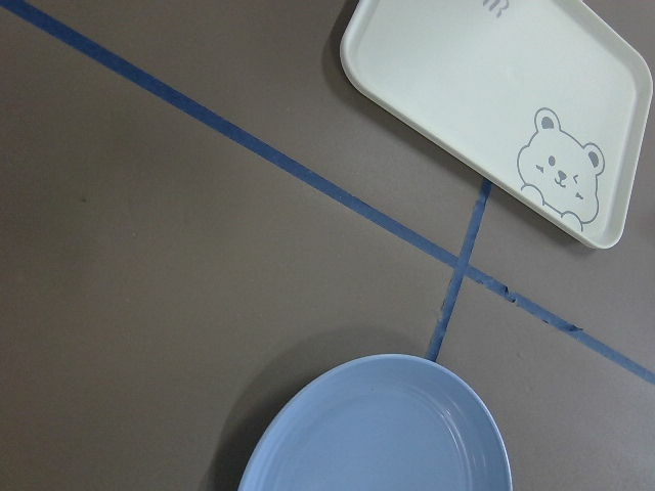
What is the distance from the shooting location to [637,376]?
17.34 inches

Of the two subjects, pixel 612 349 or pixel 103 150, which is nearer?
pixel 103 150

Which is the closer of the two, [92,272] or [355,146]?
[92,272]

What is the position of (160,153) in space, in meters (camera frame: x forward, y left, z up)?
(0.290, 0.102, 0.058)

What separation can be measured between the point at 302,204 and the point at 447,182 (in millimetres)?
125

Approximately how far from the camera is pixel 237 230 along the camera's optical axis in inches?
11.99

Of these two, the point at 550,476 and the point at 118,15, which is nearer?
the point at 118,15

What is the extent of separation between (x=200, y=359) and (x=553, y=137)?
1.155 feet

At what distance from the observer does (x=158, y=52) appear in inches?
11.72

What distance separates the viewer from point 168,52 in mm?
300

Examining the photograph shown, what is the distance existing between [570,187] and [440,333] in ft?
0.629

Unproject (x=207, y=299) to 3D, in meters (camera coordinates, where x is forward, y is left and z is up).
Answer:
(0.292, 0.074, -0.031)

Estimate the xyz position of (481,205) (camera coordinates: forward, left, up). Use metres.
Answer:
(0.386, -0.124, 0.035)

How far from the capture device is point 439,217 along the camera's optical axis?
36.9 cm

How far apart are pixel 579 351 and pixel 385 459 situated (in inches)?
8.21

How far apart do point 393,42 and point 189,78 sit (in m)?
0.159

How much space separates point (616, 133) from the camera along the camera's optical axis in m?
0.462

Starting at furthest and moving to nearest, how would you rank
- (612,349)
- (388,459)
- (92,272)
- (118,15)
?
1. (612,349)
2. (388,459)
3. (118,15)
4. (92,272)

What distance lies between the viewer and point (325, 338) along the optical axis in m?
0.320

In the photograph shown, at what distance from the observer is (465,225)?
14.87 inches

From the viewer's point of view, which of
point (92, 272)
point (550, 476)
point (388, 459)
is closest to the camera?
point (92, 272)

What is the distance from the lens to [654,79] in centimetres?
50.3

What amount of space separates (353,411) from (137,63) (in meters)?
0.260
